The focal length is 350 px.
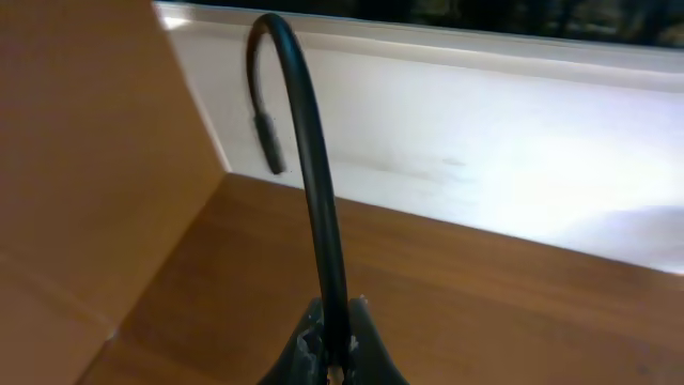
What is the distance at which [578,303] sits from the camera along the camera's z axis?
62.8 centimetres

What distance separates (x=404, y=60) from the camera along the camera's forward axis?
52.0 centimetres

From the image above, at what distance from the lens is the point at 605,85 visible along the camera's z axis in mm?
455

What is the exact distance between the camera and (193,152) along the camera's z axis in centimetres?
75.5

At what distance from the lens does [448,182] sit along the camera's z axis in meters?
0.675

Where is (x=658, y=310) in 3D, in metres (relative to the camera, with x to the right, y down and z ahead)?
(0.562, 0.209, 0.612)

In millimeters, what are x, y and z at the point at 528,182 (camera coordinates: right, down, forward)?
(328, -19, 611)

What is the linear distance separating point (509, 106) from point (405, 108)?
15.8 cm

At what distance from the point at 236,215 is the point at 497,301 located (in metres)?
0.574

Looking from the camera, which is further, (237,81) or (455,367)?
(237,81)

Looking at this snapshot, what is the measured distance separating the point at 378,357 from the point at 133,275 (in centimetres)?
73.1

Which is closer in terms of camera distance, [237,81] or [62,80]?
[62,80]

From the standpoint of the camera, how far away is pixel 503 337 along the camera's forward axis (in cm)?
59.6

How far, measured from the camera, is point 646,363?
0.559 metres

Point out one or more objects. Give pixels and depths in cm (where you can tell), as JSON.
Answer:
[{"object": "small dark plug", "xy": [267, 144]}, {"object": "tan wooden side panel", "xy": [87, 160], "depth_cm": 52.8}, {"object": "thin black cord", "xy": [315, 193]}]

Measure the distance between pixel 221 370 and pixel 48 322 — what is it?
26.9 centimetres

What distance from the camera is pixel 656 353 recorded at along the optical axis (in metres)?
0.567

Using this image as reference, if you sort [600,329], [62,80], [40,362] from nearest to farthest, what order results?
[62,80]
[40,362]
[600,329]
